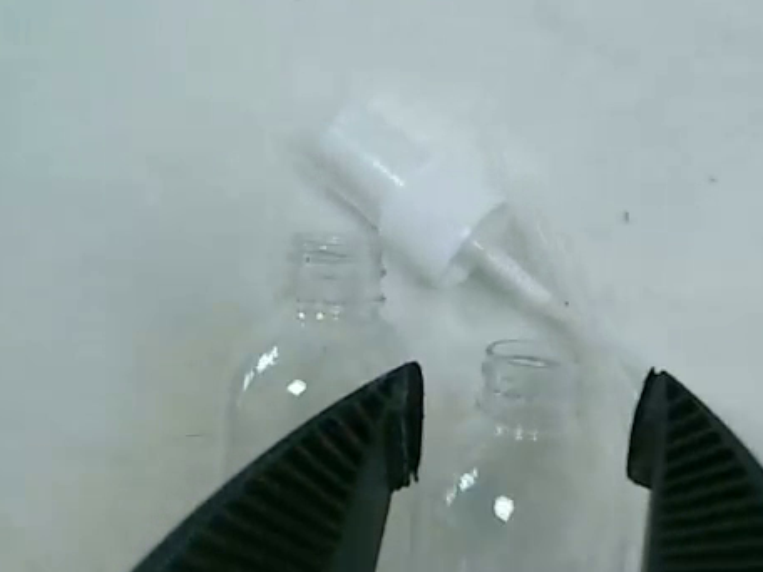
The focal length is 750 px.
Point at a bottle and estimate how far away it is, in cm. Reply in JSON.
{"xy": [499, 571], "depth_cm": 16.9}
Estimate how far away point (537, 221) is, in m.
0.155
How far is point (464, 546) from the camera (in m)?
0.171
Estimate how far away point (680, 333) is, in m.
0.153
